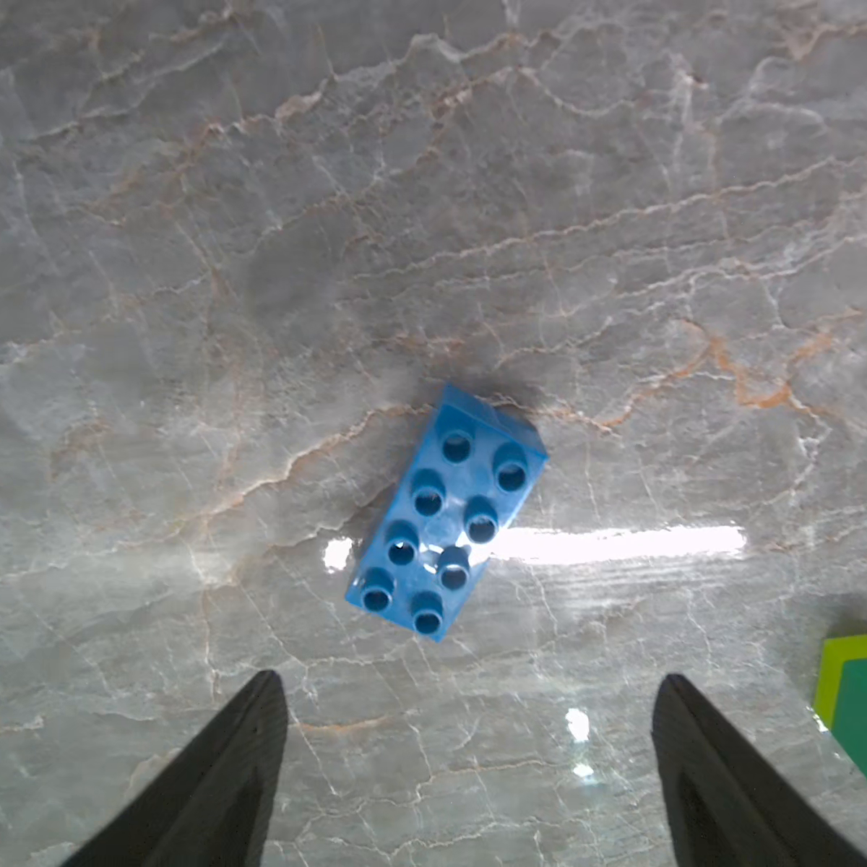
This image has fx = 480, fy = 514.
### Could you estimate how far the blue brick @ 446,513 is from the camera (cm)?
Maybe 12.9 cm.

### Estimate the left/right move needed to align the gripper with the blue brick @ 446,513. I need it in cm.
It's 0.4 cm to the left.

